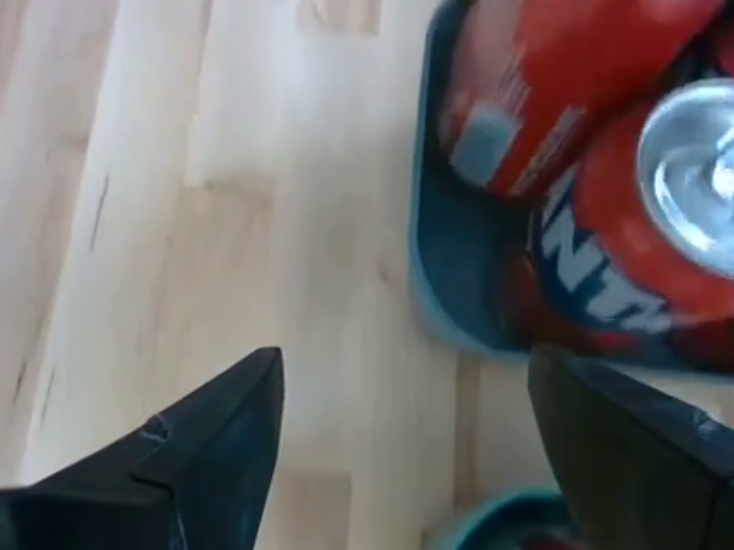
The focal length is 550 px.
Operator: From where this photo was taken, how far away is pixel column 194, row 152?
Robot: 0.262 m.
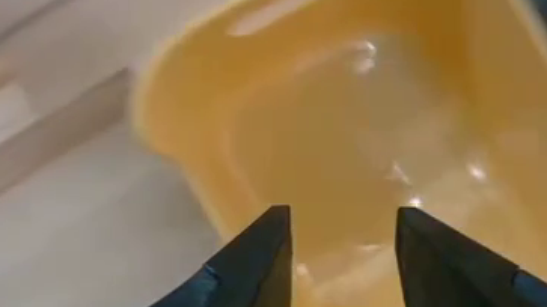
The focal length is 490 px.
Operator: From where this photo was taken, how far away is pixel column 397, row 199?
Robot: 0.244 m.
